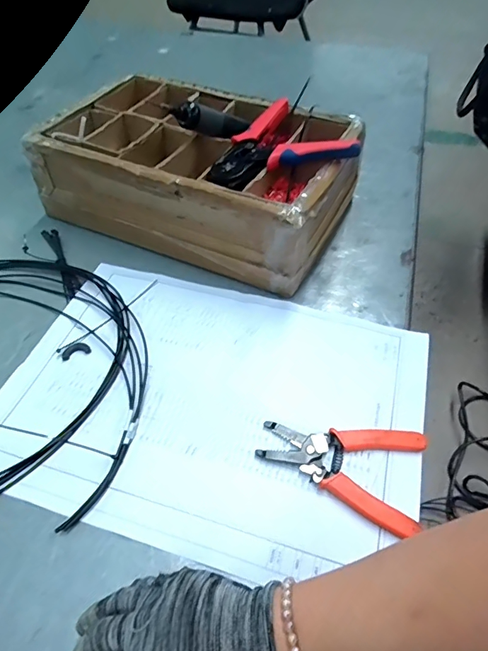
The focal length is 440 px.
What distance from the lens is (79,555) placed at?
1.185 ft

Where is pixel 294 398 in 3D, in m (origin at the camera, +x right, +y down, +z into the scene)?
(0.052, 0.075, 0.451)

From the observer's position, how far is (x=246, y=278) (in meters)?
0.556

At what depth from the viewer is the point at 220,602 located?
0.282 meters

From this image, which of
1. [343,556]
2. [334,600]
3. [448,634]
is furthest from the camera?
[343,556]

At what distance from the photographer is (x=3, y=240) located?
62.4 centimetres

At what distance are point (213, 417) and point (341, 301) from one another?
21.9 cm

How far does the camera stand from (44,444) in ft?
1.393

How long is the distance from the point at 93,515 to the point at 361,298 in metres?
0.375

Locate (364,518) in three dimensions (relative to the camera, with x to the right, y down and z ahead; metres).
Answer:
(0.102, 0.163, 0.375)

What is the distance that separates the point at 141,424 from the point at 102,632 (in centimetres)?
18.6

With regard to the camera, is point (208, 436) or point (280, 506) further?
point (208, 436)

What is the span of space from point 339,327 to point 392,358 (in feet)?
0.226

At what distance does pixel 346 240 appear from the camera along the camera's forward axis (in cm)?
61.8

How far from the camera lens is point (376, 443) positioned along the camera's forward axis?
1.346 feet

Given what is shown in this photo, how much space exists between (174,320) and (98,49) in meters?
1.026

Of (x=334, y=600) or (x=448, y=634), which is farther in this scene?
(x=334, y=600)

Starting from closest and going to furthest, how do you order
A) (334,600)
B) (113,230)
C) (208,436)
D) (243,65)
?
(334,600), (208,436), (113,230), (243,65)

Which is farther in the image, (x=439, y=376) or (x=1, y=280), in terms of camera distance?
(x=439, y=376)

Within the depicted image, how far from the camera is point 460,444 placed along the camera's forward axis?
906 mm

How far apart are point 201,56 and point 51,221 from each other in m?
0.893

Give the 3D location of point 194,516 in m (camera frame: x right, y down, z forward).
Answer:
(-0.042, 0.163, 0.376)

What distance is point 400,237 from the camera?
0.616 meters
